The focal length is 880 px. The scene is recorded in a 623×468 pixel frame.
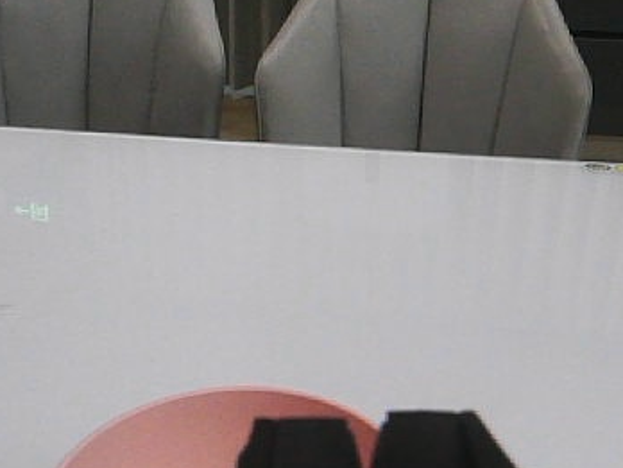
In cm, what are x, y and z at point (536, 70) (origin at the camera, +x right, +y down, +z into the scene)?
(31.2, -22.6, 121.5)

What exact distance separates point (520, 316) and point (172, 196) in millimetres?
334

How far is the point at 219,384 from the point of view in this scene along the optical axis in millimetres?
495

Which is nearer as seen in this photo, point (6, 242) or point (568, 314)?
point (568, 314)

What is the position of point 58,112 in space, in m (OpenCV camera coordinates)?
(-0.399, -0.192, 1.416)

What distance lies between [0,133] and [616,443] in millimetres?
714

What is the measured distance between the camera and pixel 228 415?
380 mm

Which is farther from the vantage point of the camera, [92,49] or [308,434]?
[92,49]

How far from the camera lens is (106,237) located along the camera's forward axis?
683mm

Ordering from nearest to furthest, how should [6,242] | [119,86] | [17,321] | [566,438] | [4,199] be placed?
1. [566,438]
2. [17,321]
3. [6,242]
4. [4,199]
5. [119,86]

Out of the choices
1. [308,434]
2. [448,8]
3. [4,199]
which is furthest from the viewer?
[448,8]

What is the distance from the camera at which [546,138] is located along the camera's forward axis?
1.204 m

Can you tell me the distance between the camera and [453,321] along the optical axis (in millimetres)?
569

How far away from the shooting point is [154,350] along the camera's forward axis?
0.527 meters

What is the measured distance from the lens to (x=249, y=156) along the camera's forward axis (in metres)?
0.887

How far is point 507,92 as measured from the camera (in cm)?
125.4

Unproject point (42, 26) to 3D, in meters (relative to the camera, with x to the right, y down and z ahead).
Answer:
(-0.414, -0.320, 1.387)

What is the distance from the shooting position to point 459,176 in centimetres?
84.5

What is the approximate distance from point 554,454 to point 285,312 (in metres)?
0.202

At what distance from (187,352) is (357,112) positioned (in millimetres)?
838

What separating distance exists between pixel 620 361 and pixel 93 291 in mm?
342

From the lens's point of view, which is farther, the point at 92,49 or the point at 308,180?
the point at 92,49

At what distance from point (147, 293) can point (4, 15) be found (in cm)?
93.2
